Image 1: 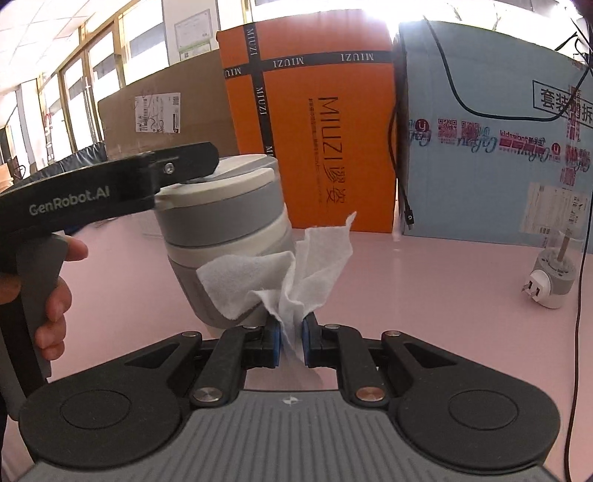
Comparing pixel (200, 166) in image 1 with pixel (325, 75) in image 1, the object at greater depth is pixel (325, 75) in image 1.
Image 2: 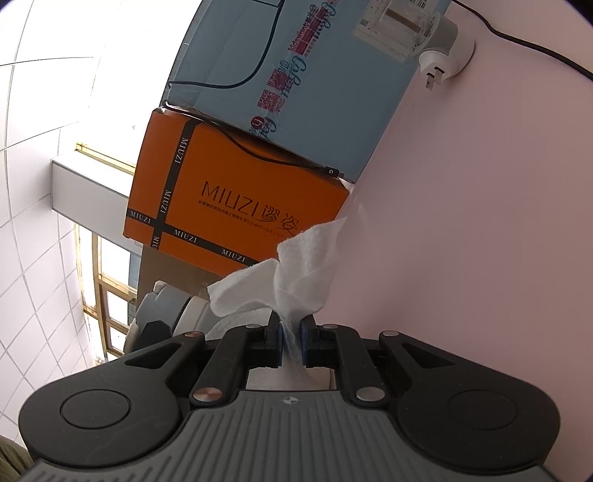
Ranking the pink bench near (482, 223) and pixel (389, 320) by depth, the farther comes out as pixel (389, 320).
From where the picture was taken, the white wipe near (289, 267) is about thirteen centimetres away.
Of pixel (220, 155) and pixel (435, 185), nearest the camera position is pixel (435, 185).
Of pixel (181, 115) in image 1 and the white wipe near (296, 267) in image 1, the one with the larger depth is pixel (181, 115) in image 1.
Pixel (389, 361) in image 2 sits eight centimetres from the camera.
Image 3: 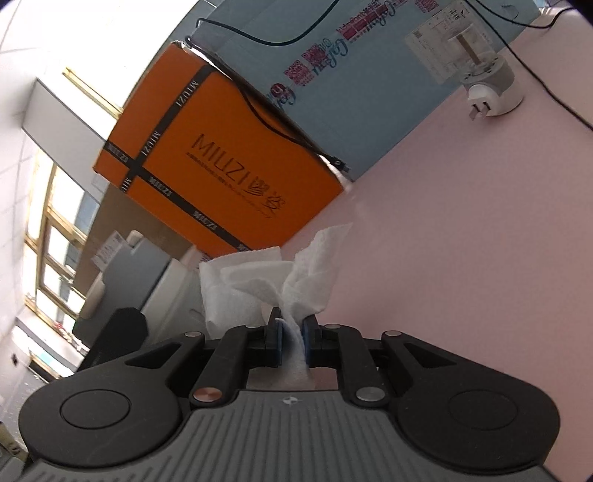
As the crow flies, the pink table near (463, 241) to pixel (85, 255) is sixty-five centimetres.
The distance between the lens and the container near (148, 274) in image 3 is thirteen centimetres.
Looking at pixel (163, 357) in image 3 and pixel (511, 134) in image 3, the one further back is pixel (511, 134) in image 3.
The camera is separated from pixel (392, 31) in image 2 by twenty-five centimetres.
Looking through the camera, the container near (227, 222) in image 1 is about thirteen centimetres away.
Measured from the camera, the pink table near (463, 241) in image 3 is fifteen centimetres away.
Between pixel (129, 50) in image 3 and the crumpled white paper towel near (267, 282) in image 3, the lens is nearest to the crumpled white paper towel near (267, 282) in image 3.
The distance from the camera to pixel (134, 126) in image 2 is two hundred seventy-nine centimetres.
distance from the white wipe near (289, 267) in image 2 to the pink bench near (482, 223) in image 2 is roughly ten centimetres
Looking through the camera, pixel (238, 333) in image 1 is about nine centimetres away.
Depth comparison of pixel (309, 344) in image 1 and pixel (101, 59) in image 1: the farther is pixel (101, 59) in image 1.
